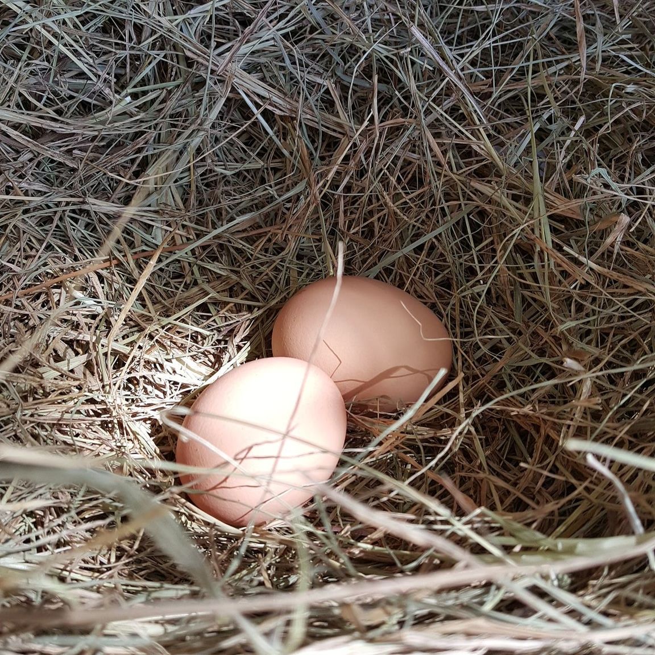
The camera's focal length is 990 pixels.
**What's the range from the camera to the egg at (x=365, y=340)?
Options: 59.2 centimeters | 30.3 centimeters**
30.3 centimeters

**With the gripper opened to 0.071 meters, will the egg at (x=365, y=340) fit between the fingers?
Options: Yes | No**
Yes

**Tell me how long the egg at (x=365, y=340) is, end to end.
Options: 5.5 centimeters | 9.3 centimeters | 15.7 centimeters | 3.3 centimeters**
5.5 centimeters

